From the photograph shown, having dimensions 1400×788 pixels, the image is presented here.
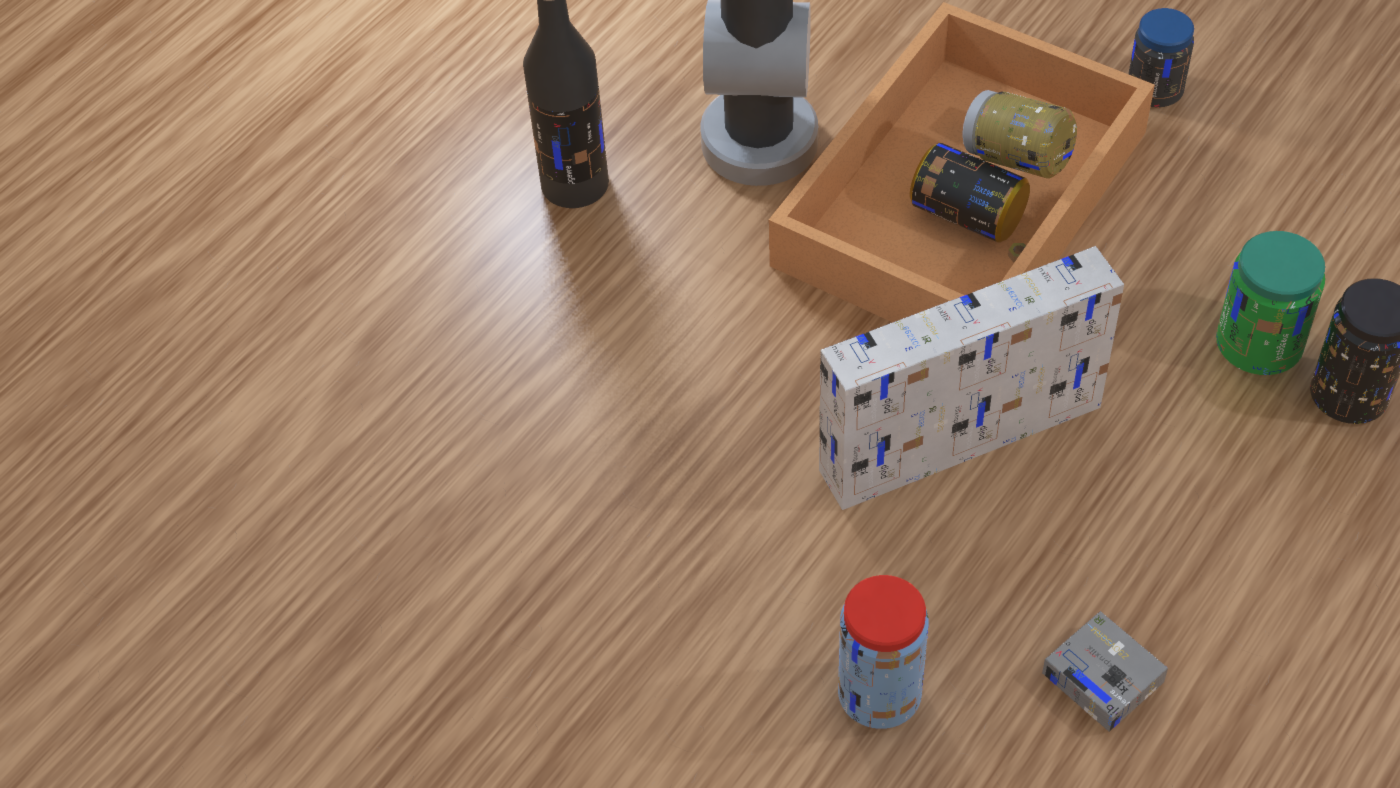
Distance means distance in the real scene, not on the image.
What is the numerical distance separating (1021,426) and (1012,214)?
0.263 meters

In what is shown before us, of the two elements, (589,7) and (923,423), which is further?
(589,7)

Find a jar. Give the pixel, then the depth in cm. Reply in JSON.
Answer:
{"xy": [1360, 353], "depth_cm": 199.7}

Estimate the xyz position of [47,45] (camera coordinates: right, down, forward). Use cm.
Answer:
(-77.7, -41.5, 248.8)

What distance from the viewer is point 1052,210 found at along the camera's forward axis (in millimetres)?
2172

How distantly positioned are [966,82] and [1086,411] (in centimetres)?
47.7

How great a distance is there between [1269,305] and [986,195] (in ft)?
1.058

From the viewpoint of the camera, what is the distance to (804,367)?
2.157 metres

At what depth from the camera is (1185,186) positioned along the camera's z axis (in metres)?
2.285

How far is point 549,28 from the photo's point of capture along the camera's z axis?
211.6 cm

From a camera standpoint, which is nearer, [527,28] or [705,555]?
[705,555]

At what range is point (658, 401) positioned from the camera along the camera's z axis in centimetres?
213.8

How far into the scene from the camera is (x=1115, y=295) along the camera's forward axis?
1.963 m

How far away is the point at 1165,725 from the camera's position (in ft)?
6.224

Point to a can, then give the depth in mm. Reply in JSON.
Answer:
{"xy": [969, 192], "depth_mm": 2201}

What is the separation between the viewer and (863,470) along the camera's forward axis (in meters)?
2.009

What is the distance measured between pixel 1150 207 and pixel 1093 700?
629 millimetres

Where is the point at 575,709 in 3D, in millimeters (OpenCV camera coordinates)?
(-115, 291, 1930)

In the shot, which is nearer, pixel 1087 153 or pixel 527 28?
pixel 1087 153
